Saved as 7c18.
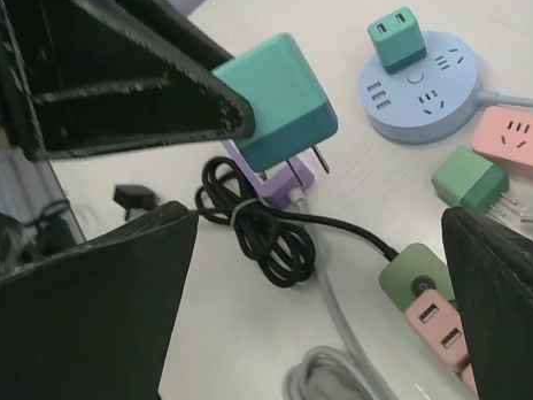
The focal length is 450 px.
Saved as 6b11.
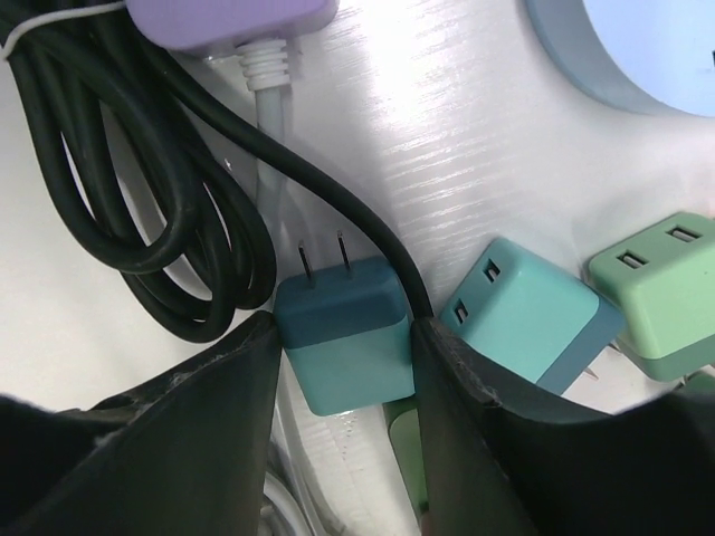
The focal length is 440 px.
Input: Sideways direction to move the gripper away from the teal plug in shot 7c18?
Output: left
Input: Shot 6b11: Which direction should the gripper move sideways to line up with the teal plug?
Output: right
